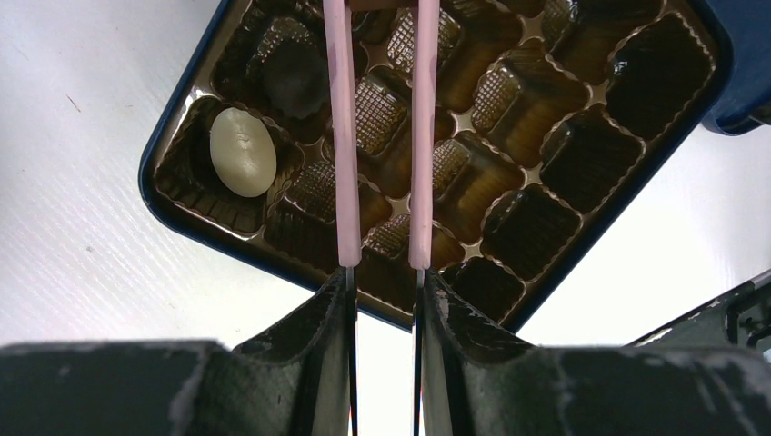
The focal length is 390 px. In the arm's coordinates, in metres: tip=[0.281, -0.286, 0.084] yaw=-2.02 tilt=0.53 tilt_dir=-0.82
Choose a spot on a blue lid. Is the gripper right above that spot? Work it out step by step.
Blue lid: pixel (743, 104)
Where the gripper would land: (371, 231)
Offset right in the image ~ 0.240 m
Offset up in the image ~ 0.047 m
Image right, in the arm's axes = (cos(yaw), sin(yaw)) = (cos(-2.02), sin(-2.02)) = (-0.434, -0.901)
Image up, in the arm's axes = (-sin(yaw), cos(yaw)) = (0.901, -0.434)
Move = offset right * image right + offset up * image up = 0.240 * (-0.434, -0.901) + 0.047 * (0.901, -0.434) = (-0.062, -0.237) m
Goal = tip + move = (0.281, -0.286) + (-0.062, -0.237) = (0.219, -0.523) m
Length of the move = sqrt((-0.062)**2 + (-0.237)**2) = 0.245 m
Lined up (within 0.02 m)? 0.245 >= 0.02, so no
